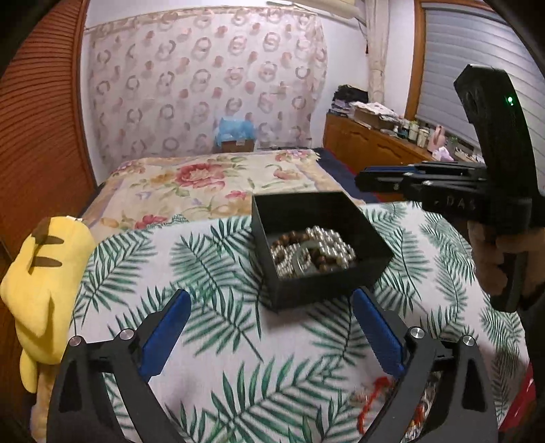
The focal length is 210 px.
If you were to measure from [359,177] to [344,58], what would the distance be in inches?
93.34

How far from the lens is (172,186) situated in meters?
0.925

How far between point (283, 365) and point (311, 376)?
2.7 centimetres

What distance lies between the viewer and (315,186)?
3.320 ft

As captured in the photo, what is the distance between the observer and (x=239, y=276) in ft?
0.747

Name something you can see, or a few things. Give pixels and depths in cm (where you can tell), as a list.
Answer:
- black open box [340, 272]: 17.5 cm
- brown bead string [286, 240]
- floral cover [211, 184]: 96.5 cm
- wooden cabinet [368, 150]: 154.8 cm
- yellow plush toy [41, 283]
- pearl necklace [328, 244]

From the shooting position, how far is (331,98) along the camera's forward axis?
1.858m

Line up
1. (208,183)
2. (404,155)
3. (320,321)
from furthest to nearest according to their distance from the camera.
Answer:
1. (404,155)
2. (208,183)
3. (320,321)

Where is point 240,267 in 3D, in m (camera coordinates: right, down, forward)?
(-0.036, 0.041, 0.237)

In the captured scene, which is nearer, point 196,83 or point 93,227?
point 93,227

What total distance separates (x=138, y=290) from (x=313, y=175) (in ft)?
3.517

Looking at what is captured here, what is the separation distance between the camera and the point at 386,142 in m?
1.349

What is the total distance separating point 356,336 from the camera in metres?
0.178

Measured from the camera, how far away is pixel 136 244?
24.6 cm

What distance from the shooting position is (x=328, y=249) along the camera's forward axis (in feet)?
0.767

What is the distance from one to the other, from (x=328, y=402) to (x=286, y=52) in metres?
2.243

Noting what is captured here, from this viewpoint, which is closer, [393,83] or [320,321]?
[320,321]

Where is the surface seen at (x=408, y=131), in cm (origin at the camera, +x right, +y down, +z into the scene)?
(119.3, -88.2, 139.6)
